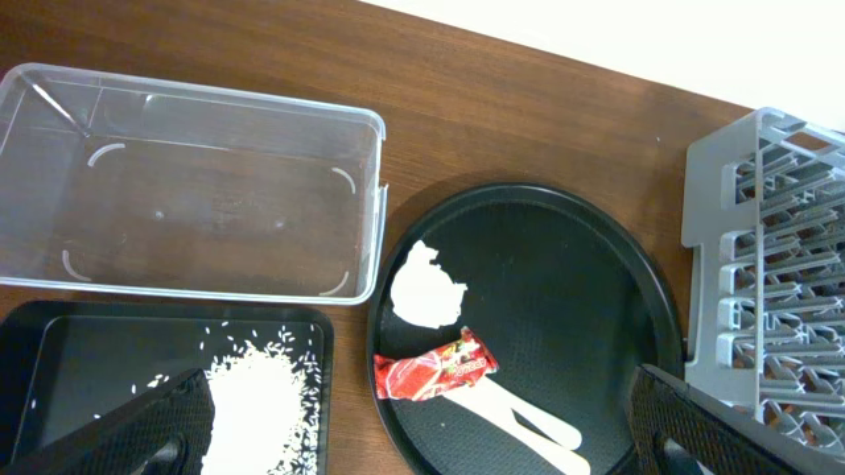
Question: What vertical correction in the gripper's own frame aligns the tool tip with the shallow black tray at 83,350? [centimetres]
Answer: 19.0 centimetres down.

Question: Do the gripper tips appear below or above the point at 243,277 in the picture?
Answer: Below.

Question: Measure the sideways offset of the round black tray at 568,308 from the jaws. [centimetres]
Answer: 16.5 centimetres to the right.

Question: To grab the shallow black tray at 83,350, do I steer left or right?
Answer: Left.

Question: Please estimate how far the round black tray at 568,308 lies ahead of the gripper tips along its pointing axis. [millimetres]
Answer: 345 millimetres.

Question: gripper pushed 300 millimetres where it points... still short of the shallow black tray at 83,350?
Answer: No.

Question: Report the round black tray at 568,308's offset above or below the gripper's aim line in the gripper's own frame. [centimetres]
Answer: 22.3 centimetres down.

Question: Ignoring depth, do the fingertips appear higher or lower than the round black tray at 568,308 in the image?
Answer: Lower.

